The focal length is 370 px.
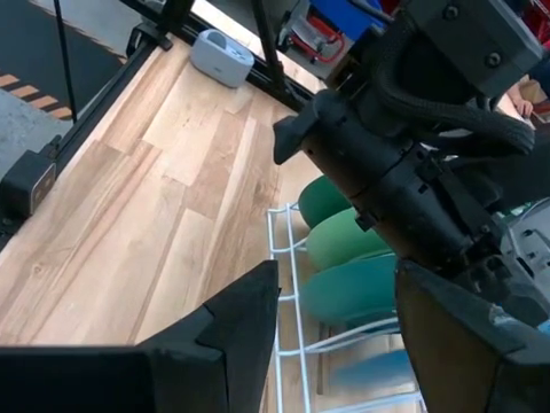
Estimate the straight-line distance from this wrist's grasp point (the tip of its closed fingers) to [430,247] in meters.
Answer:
0.125

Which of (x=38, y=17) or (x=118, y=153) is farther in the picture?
(x=38, y=17)

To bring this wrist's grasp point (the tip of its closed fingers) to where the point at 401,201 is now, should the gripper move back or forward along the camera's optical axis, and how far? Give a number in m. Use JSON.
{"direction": "forward", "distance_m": 0.098}

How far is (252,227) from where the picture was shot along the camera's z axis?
0.541 meters

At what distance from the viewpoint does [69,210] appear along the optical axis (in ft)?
1.362

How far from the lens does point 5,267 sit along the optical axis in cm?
35.5

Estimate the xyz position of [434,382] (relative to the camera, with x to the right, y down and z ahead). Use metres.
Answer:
(0.035, 0.038, 0.077)

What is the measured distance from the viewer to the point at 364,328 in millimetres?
397

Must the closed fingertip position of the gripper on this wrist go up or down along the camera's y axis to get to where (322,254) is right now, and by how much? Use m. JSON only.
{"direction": "down", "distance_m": 0.037}

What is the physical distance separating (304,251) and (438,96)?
1.312 feet

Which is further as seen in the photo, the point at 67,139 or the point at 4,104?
the point at 4,104

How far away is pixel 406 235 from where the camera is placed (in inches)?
8.41

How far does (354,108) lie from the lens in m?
0.210

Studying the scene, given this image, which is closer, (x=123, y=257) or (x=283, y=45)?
(x=123, y=257)

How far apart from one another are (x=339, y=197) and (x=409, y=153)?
0.239m

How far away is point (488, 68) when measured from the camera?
164mm

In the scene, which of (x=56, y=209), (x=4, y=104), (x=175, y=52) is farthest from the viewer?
(x=4, y=104)

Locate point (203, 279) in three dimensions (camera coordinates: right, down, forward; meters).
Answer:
(-0.086, 0.088, 0.455)

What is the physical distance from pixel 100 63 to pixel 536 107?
2726 mm

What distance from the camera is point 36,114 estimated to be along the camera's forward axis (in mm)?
1423

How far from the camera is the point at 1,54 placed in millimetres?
1490

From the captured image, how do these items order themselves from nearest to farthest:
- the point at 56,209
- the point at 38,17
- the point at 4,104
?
the point at 56,209, the point at 4,104, the point at 38,17

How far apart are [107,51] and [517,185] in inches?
79.37

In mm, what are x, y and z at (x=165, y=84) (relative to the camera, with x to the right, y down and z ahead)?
(-175, -196, 609)

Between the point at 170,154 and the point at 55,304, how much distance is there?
0.247 m

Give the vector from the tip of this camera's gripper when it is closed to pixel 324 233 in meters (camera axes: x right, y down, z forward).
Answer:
(0.040, 0.012, 0.322)

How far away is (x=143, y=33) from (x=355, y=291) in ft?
1.838
